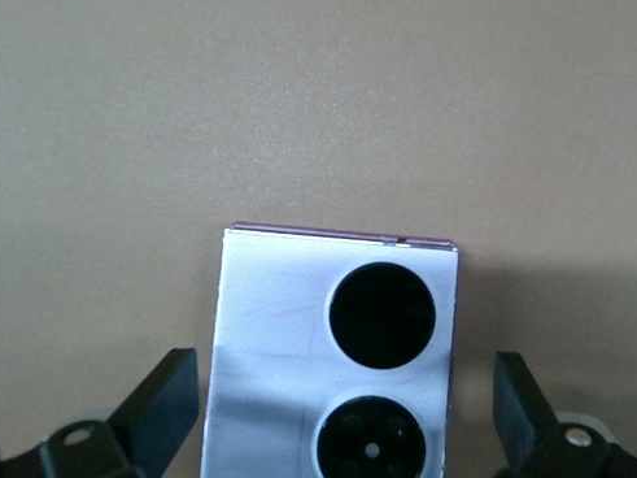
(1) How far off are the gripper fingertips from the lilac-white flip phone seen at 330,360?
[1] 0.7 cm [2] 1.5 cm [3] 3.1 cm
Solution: 3
